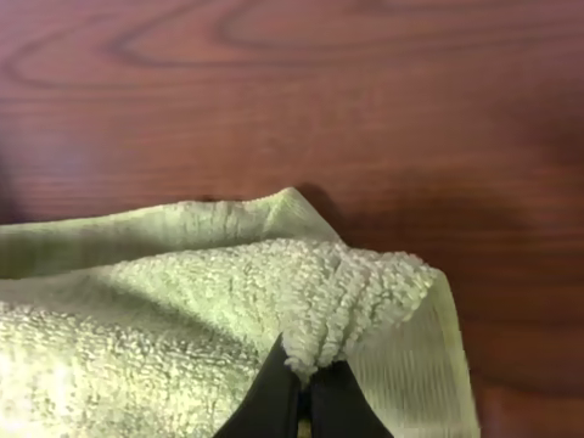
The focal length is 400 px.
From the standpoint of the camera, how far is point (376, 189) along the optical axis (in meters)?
0.199

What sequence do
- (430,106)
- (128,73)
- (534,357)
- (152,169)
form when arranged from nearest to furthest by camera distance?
1. (534,357)
2. (430,106)
3. (152,169)
4. (128,73)

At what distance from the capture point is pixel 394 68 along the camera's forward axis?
22.4 centimetres

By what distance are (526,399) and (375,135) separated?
13.8 cm

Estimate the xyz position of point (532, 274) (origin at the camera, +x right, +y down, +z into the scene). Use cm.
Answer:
(10.2, 2.3, 16.3)

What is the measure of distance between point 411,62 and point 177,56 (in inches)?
6.51

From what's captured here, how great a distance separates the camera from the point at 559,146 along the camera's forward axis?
180mm

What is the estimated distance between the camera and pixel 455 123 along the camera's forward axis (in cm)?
20.0

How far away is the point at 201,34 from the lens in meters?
0.286

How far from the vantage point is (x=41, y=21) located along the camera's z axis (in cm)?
35.9

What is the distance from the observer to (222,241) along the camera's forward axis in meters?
0.205

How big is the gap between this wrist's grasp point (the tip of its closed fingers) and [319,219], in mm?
104

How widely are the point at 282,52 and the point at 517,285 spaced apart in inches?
7.57

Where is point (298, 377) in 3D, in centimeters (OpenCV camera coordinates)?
(0.1, 3.0, 7.6)

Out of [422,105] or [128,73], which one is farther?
[128,73]

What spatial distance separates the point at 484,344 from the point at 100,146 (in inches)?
10.15

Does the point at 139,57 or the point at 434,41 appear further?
the point at 139,57

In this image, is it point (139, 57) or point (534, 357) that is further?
point (139, 57)

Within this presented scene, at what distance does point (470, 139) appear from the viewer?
0.194 m

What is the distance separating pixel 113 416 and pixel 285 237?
10.7 cm

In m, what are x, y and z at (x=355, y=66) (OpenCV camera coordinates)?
(0.038, -0.091, 0.233)

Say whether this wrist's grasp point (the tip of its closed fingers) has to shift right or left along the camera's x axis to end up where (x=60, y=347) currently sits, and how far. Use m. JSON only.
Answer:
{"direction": "left", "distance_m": 0.104}

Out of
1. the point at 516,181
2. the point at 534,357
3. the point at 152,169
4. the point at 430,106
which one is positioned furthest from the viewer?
the point at 152,169

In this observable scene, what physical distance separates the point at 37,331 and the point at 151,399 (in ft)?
0.203

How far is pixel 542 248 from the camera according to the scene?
0.166 m

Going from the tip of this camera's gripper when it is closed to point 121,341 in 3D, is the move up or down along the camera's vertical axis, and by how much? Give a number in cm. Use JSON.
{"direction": "down", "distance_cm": 1.9}

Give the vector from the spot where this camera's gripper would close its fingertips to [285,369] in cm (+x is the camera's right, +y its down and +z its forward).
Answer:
(-0.4, -0.5, -1.7)
